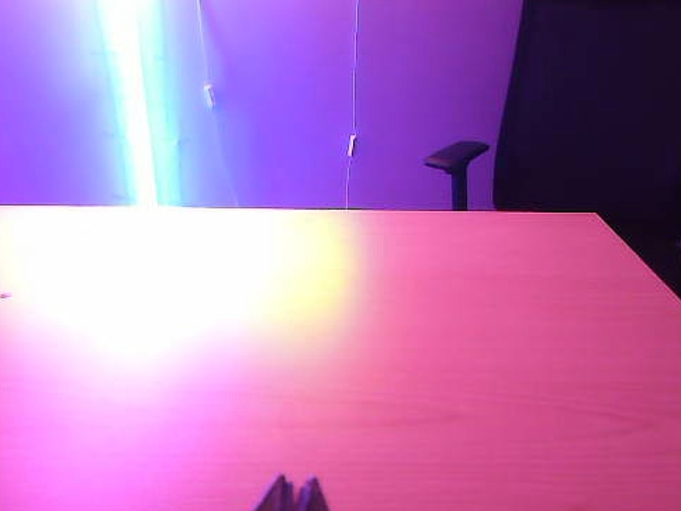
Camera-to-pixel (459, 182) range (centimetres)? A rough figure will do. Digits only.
147
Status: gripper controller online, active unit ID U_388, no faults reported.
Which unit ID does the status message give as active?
The active unit ID is U_388.
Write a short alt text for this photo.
A chair stands behind a wooden table lit by bright, colourful light.
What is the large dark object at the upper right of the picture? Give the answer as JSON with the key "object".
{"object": "chair"}
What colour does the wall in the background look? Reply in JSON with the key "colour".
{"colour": "purple"}
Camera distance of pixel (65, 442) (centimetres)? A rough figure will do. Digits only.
37
